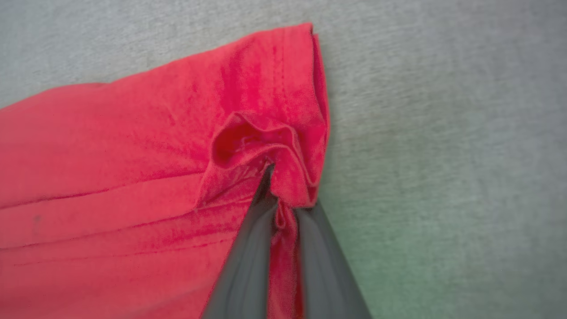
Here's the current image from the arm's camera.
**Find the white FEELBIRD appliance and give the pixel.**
I'd need a view that shows the white FEELBIRD appliance, and this one doesn't.

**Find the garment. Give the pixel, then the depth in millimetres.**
(131, 177), 107 mm

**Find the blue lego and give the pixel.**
I don't see a blue lego.

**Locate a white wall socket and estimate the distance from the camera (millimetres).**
I can't find the white wall socket in this picture.

